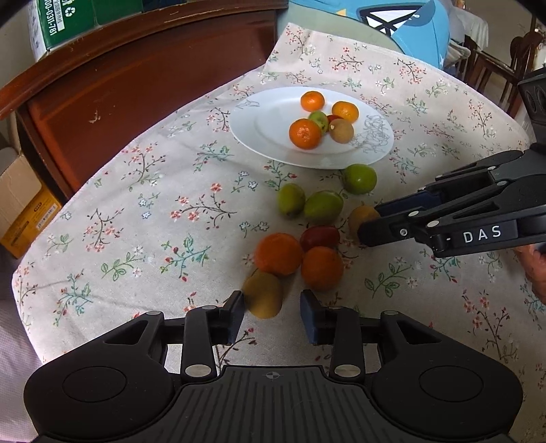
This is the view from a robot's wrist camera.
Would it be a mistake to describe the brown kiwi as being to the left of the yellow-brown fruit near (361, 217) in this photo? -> no
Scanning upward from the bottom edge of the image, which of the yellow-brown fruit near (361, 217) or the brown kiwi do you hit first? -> the brown kiwi
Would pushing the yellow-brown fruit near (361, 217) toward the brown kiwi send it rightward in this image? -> no
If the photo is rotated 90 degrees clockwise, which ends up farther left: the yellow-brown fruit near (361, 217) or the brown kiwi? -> the brown kiwi
